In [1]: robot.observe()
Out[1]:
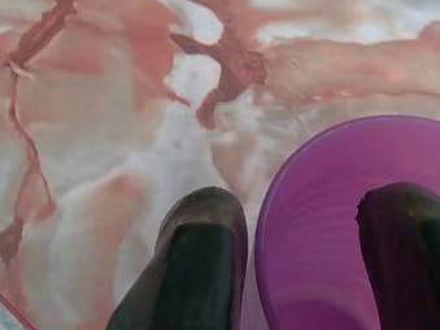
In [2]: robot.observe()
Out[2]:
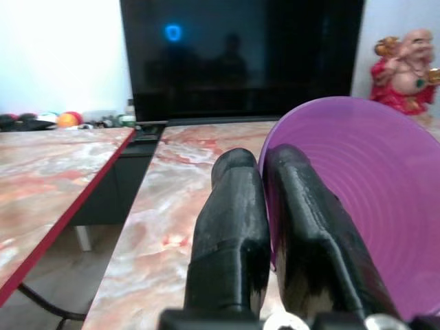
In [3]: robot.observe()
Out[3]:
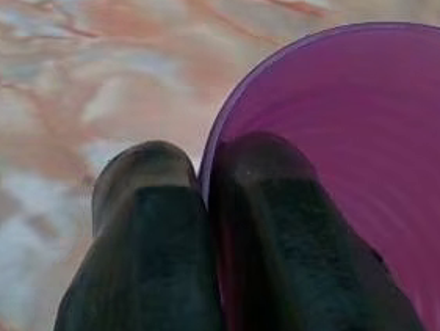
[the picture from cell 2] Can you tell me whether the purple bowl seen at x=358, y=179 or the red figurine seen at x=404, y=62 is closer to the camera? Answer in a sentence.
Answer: Between the purple bowl seen at x=358, y=179 and the red figurine seen at x=404, y=62, the one that comes first in depth is the purple bowl.
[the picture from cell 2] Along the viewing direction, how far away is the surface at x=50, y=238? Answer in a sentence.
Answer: Relative to the camera, the surface at x=50, y=238 sits at a depth of 39.1 cm.
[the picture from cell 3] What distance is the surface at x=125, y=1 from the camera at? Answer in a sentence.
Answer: In camera coordinates, the surface at x=125, y=1 has a depth of 23.7 cm.
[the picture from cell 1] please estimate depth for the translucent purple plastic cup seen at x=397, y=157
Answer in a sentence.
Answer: The distance from the camera to the translucent purple plastic cup seen at x=397, y=157 comes out to 12.7 cm.
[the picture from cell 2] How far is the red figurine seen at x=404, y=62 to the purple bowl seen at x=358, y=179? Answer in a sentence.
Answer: The red figurine seen at x=404, y=62 and the purple bowl seen at x=358, y=179 are 140.9 cm apart.
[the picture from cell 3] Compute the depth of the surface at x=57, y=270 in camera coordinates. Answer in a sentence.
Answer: Along the camera's viewing axis, the surface at x=57, y=270 is 17.5 cm out.
